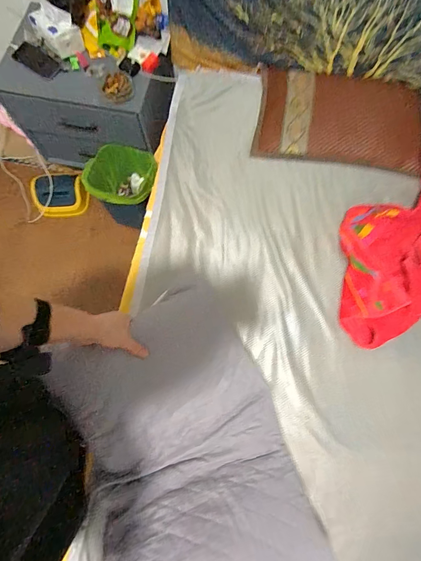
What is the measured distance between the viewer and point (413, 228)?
0.885 m

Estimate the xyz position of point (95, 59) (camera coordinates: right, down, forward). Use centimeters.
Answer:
(-39.6, -77.6, 113.6)

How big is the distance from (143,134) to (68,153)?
0.394m

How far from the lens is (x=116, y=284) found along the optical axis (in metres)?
1.386

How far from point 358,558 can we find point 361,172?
108.3cm

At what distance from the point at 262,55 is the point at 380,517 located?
1.416 metres

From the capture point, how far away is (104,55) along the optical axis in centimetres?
113.6

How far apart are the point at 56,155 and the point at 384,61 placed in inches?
51.44

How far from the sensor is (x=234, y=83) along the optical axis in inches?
43.72

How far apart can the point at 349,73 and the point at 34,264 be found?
1.432 metres

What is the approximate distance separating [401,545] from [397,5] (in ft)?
4.848

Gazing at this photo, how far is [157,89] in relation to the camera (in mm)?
1066

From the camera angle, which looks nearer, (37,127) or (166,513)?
(166,513)

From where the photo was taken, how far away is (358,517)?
0.688 m

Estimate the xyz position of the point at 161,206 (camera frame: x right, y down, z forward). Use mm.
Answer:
(-141, -218, 939)

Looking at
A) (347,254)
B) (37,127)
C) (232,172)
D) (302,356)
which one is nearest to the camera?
(302,356)

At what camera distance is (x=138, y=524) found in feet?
1.788

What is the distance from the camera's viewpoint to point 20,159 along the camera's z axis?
5.007 feet

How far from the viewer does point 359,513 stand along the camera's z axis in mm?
691

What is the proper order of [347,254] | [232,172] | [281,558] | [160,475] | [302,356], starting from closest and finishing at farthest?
[281,558]
[160,475]
[302,356]
[347,254]
[232,172]

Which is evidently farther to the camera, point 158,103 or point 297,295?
point 158,103

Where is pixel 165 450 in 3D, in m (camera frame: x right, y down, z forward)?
(-0.089, 0.348, 0.620)

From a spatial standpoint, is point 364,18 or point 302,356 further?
point 364,18
